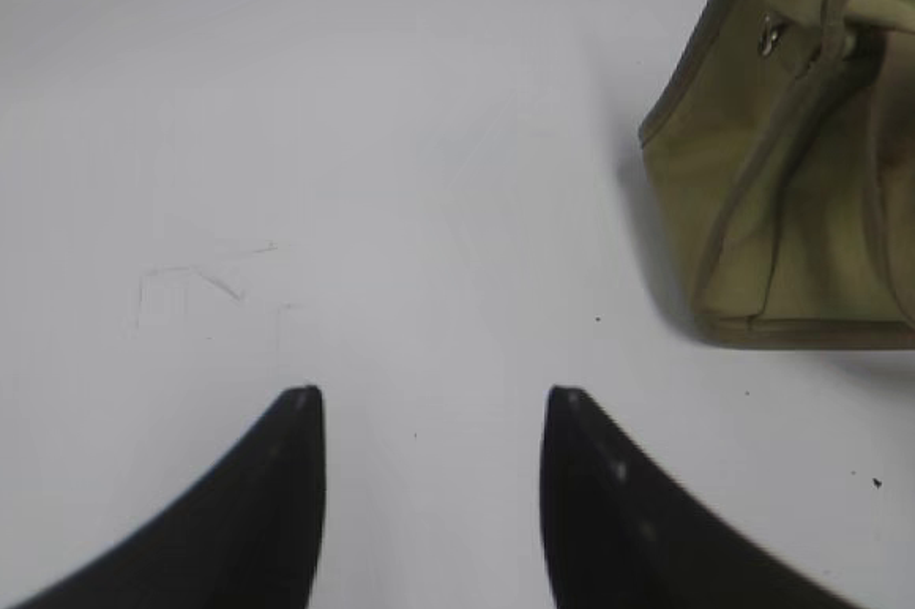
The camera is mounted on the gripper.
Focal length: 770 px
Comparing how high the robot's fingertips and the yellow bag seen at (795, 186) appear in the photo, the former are lower.
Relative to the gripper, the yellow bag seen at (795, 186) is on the right.
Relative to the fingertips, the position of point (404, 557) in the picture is lower.
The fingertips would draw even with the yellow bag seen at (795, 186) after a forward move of 25.9 centimetres.
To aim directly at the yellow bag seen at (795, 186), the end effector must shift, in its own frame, down.
